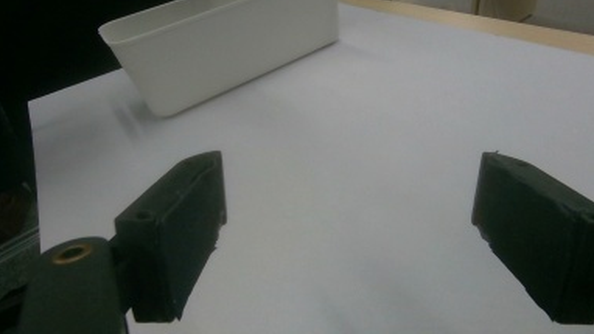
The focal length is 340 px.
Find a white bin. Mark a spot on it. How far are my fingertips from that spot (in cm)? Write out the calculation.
Where the fingertips would meet: at (346, 167), depth ≈ 11.2 cm
White bin: at (198, 44), depth ≈ 35.5 cm
Forward = object depth - fingertip depth = 35.5 - 11.2 = 24.3 cm
Right of the fingertips ≈ -13.7 cm
Down from the fingertips ≈ -11.5 cm
Straight-line distance = √(forward² + right² + down²) = √(24.3² + (-13.7)² + (-11.5)²) = 30.2 cm
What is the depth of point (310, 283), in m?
0.202
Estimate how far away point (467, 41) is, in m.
0.411
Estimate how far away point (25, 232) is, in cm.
117.4
